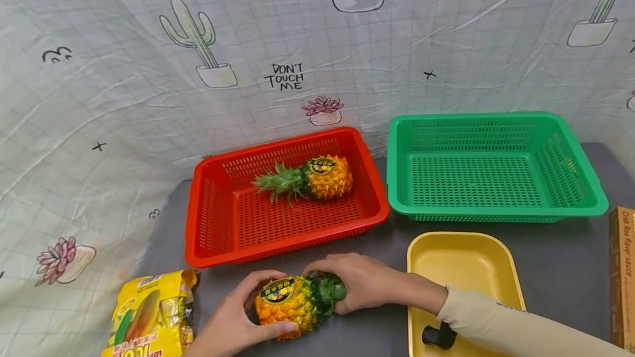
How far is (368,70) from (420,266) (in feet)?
1.302

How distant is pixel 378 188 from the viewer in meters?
0.557

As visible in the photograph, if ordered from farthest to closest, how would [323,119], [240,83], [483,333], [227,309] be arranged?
[323,119] → [240,83] → [227,309] → [483,333]

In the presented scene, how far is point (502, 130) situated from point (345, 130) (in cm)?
34.5

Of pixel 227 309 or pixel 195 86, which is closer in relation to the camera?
pixel 227 309

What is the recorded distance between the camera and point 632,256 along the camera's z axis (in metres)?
0.445

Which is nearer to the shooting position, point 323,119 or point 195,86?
point 195,86

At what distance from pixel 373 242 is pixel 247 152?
0.345 meters

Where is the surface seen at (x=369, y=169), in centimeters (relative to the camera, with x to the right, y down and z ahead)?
(10.1, -1.9, 59.2)

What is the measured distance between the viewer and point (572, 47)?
0.477m

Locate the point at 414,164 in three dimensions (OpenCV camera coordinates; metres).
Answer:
(0.221, -0.035, 0.690)

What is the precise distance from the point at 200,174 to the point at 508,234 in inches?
24.68

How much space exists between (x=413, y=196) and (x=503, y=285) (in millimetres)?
243

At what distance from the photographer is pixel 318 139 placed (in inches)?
27.14

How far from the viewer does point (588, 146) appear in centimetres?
64.0

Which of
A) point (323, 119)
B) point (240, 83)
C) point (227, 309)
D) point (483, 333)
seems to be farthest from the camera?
point (323, 119)

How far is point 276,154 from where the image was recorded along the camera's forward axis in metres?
0.701

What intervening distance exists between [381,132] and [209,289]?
0.491 m

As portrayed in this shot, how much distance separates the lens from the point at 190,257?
1.769ft

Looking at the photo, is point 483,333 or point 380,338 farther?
point 380,338

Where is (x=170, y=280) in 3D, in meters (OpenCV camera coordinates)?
(-0.248, 0.193, 0.574)

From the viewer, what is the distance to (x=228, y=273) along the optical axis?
663 millimetres

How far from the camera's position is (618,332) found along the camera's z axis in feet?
1.306
